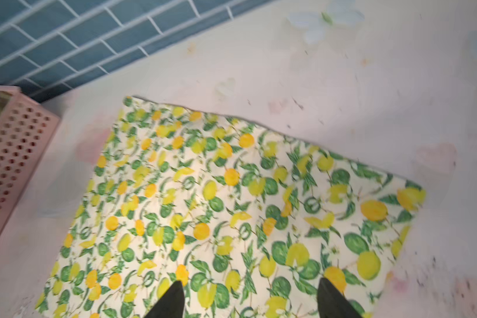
Is the lemon-print skirt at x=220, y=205 less than 8 cm away from the gripper tips or not?
=> no
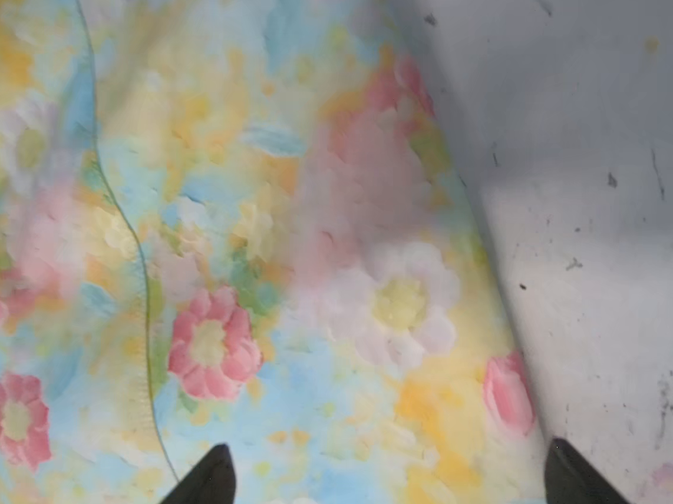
Is the floral skirt less than 30 cm away from the gripper tips or not?
=> yes
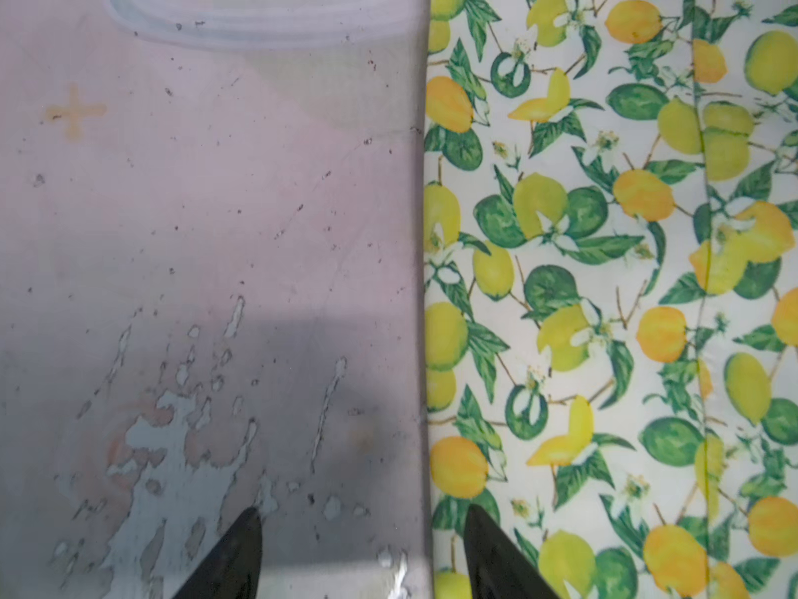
Is the lemon skirt less than 30 cm away from the gripper tips or not?
=> yes
